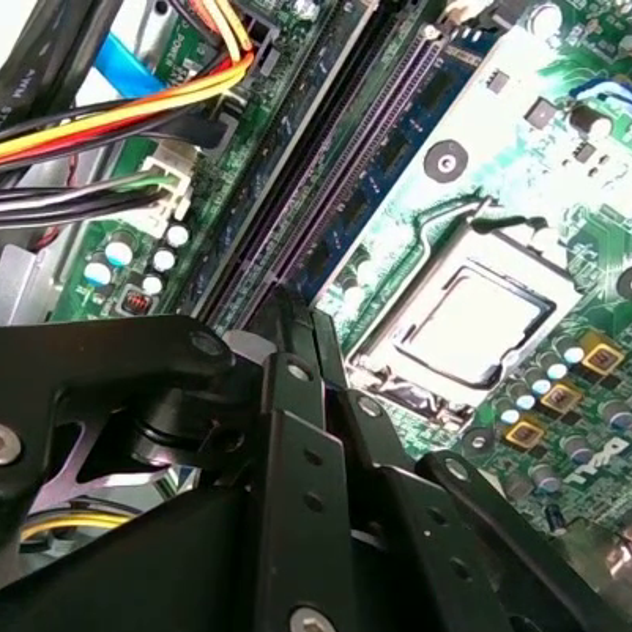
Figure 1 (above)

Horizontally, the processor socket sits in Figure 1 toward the right.
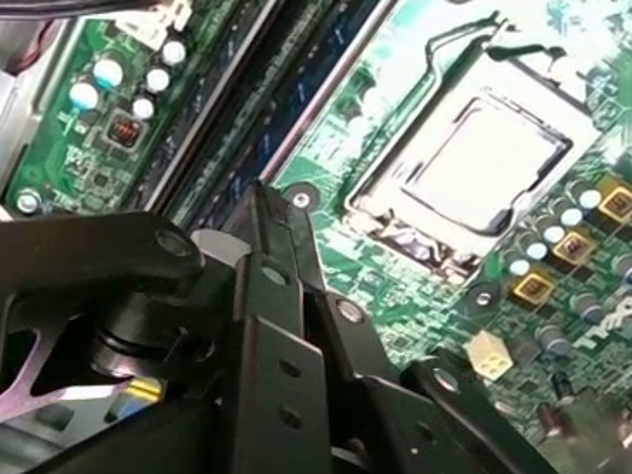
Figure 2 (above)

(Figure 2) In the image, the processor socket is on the right.
